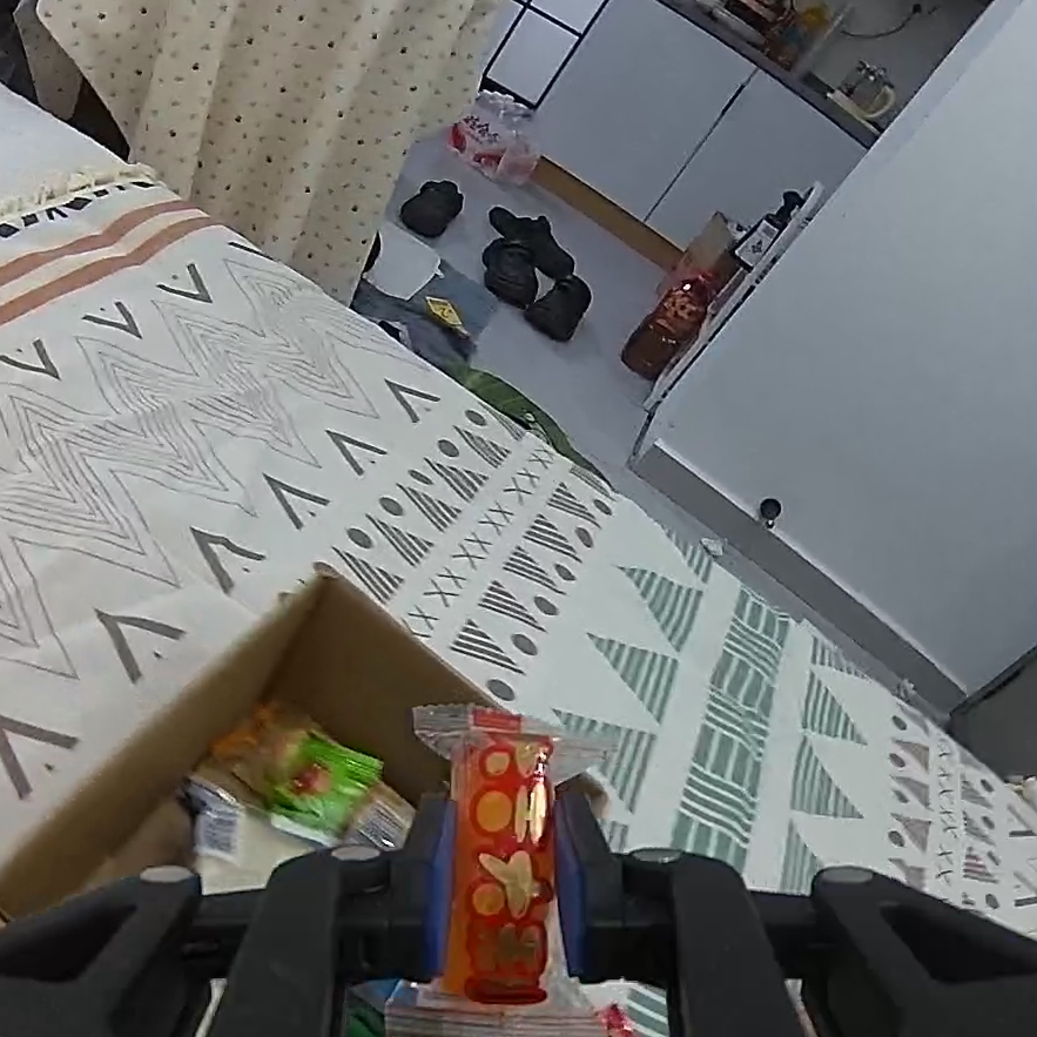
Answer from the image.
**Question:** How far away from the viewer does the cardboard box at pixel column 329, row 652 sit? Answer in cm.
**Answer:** approximately 37 centimeters

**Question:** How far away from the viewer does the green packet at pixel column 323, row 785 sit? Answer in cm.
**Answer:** approximately 34 centimeters

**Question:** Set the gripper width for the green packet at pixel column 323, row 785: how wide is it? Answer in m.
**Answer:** approximately 0.03 meters

